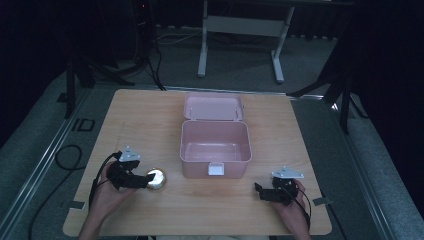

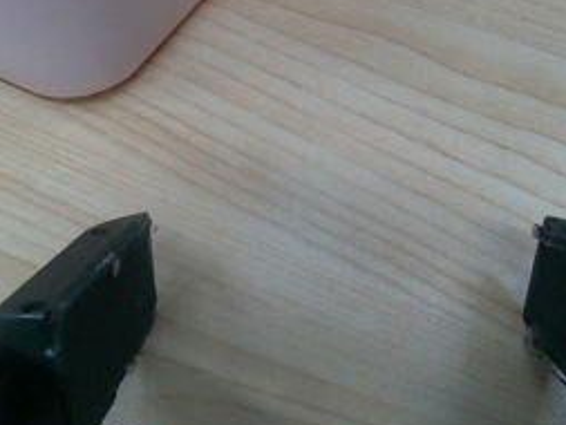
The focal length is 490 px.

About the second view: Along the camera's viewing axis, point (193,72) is 17 cm out.
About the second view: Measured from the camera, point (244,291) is 13 cm away.
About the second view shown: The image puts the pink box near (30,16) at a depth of 14 cm.
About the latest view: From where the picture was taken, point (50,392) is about 7 cm away.
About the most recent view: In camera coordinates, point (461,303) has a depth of 13 cm.
